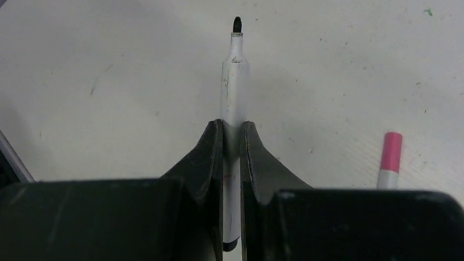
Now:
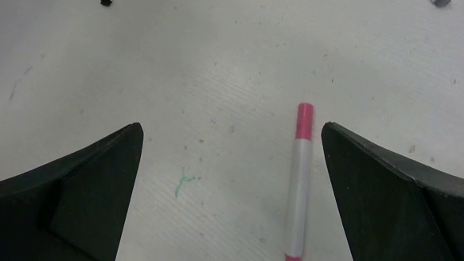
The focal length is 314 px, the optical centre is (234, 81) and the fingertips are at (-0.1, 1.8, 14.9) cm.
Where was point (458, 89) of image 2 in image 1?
out of view
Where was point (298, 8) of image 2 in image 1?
[390, 30]
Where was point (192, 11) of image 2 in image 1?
[274, 24]
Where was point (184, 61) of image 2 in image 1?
[263, 75]
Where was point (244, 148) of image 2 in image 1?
[324, 171]
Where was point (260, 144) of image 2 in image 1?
[341, 170]
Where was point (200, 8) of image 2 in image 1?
[283, 22]
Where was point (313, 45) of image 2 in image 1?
[404, 71]
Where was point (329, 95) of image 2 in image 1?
[420, 127]
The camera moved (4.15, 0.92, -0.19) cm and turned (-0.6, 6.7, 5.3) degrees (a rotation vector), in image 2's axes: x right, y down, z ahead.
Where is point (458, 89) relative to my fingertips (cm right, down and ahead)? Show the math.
Same point in image 1: out of view, so can't triangulate
Depth by eye: about 24.5 cm
Right of the camera: about 17.8 cm
Down from the camera: about 0.6 cm
From the fingertips = (right, down, depth) - fingertips = (17.8, 0.6, 24.5) - (-0.1, 1.8, 14.9) = (17.9, -1.2, 9.6) cm
Is that point where the fingertips would close? no
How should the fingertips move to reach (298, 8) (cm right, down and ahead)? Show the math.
Same point in image 1: (390, 30)
Lens distortion: small
With the camera's turn undone = (390, 30) rotated by (0.6, -6.7, -5.3) degrees = (342, 17)
Parallax in x = 342 - 298 = 44 px
Pixels from centre = 342 - 234 = 108 px
Depth = (focal length * move right - pixels from centre * move ahead) / parallax = (314 * 4.15 - 108 * (-0.19)) / 44 = (1303.1 - (-20.52)) / 44 = 1323.62 / 44 = 30.1 cm
Right of the camera = (x - centre x) * depth / focal length = (298 - 234) * 30.1 / 314 = 6.1 cm
Down from the camera = (y - centre y) * depth / focal length = (8 - 81) * 30.1 / 314 = -7.0 cm
From the fingertips = (right, down, depth) - fingertips = (6.1, -7.0, 30.1) - (-0.1, 1.8, 14.9) = (6.2, -8.8, 15.2) cm
Is that point where the fingertips would close? no
